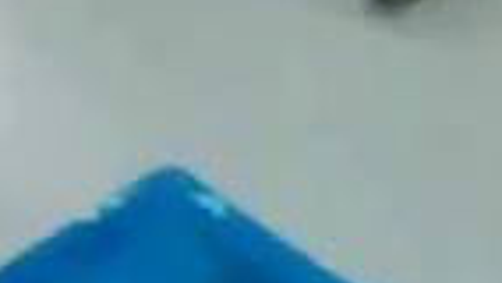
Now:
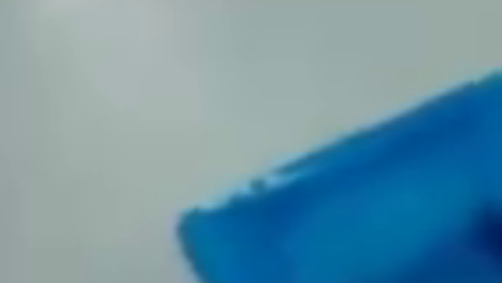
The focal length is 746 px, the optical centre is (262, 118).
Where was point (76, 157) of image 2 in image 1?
out of view
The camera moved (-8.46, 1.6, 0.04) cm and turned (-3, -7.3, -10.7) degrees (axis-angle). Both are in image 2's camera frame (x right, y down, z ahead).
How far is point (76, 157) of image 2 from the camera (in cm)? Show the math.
In image 1: out of view, so can't triangulate
Depth ≈ 31.3 cm
